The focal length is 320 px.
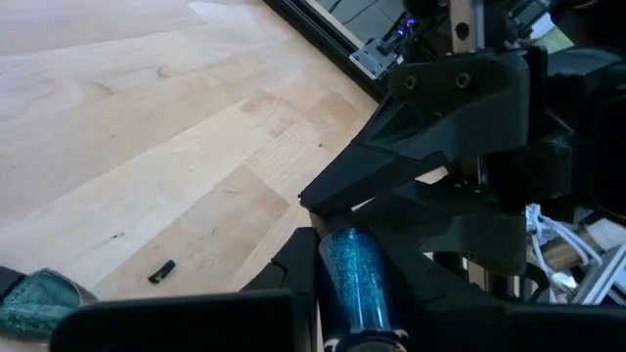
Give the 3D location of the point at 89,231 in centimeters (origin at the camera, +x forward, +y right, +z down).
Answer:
(15.7, -11.3, 2.6)

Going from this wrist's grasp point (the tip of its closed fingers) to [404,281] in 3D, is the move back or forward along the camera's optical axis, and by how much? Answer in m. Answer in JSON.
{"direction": "back", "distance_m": 0.042}

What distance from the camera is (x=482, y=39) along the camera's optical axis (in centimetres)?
11.7

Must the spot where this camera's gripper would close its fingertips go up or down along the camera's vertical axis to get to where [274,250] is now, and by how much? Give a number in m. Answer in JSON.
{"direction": "down", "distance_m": 0.029}

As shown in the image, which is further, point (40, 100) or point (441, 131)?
point (40, 100)

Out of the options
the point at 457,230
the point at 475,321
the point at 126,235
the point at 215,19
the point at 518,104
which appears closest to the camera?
the point at 475,321

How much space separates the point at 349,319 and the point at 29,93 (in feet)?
0.737

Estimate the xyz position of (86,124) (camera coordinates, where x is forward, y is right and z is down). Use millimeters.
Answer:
(190, -139, -33)

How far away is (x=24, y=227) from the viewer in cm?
14.3

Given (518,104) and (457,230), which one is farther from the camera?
(457,230)

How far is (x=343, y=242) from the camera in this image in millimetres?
83

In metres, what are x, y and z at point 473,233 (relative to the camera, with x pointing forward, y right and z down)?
(0.122, 0.061, 0.021)

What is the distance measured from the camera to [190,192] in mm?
202

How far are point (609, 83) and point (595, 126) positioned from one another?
2.0 centimetres

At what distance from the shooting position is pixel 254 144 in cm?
26.4

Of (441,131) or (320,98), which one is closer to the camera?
(441,131)

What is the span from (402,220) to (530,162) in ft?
0.180

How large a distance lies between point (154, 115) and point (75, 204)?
0.283ft

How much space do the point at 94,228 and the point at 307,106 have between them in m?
0.242

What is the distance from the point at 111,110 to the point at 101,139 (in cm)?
2.7

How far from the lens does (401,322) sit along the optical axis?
0.069 metres

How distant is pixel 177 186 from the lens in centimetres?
20.0

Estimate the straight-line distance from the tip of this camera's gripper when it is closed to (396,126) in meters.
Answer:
0.051

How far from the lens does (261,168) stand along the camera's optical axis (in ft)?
0.824

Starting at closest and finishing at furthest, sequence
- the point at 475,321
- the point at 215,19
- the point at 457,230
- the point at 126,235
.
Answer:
the point at 475,321, the point at 457,230, the point at 126,235, the point at 215,19

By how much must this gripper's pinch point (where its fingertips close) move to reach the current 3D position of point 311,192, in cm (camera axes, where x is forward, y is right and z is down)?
(0.5, -1.2, -1.4)

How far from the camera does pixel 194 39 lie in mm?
307
